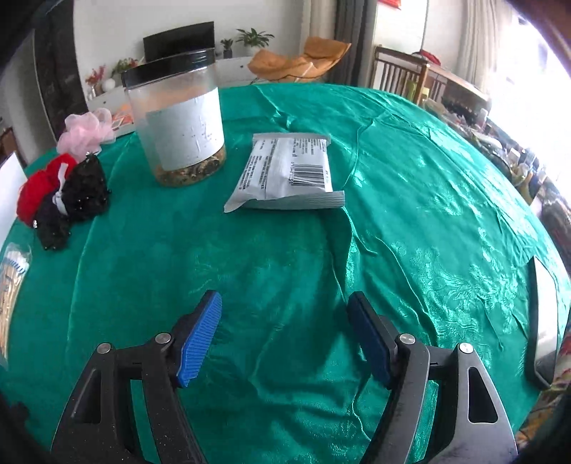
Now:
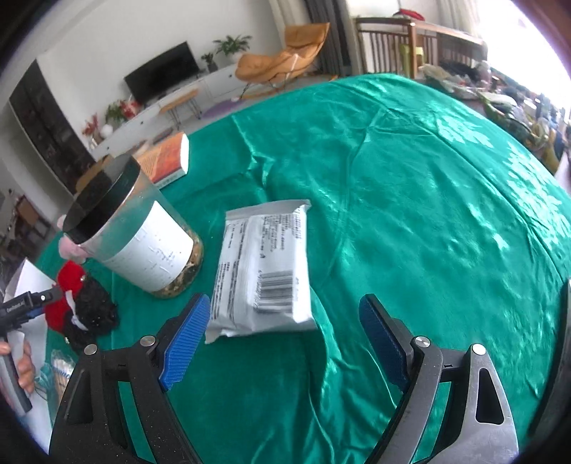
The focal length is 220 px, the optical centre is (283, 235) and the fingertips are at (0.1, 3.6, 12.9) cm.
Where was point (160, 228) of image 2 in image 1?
[209, 109]
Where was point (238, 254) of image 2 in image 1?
[271, 153]
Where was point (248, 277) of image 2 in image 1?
[282, 164]
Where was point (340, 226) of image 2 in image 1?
[353, 160]
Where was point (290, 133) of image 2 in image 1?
[309, 106]
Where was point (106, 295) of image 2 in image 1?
[103, 179]
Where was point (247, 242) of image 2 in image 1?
[279, 148]
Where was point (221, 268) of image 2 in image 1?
[253, 158]
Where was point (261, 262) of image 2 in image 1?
[294, 158]
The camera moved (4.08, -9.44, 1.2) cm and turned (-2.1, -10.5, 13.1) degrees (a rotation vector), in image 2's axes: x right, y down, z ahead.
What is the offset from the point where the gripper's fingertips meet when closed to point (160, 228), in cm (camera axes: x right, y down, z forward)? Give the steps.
Match in image 1: (209, 109)
Lens distortion: too large to triangulate
Estimated depth: about 14.9 cm
Right of the camera: about -9.3 cm
Down from the camera: about -0.6 cm
From the fingertips = (right, down, depth) - fingertips = (-9.3, -0.6, 14.9) - (0.1, 3.6, 12.9) = (-9.4, -4.2, 2.0) cm
Would the fingertips close on that exact spot? no
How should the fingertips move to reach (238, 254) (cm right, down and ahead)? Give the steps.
Match in image 1: (271, 153)
Lens distortion: small
With the camera's turn undone = (271, 153) rotated by (2.1, 10.5, -13.1) degrees = (292, 144)
Shift in y = 144 - 254 = -110 px
Pixels from centre = 144 - 235 = -91 px
Depth = (focal length * move down - pixels from centre * move ahead) / shift = (220 * (-9.44) - (-91) * 1.2) / (-110) = (-2076.8 - (-109.2)) / (-110) = -1967.6 / (-110) = 17.9 cm
Right of the camera = (x - centre x) * depth / focal length = (238 - 283) * 17.9 / 220 = -3.7 cm
Down from the camera = (y - centre y) * depth / focal length = (254 - 235) * 17.9 / 220 = 1.5 cm
From the fingertips = (right, down, depth) - fingertips = (-3.7, 1.5, 17.9) - (0.1, 3.6, 12.9) = (-3.8, -2.1, 5.0) cm
Would the fingertips close on that exact spot? no
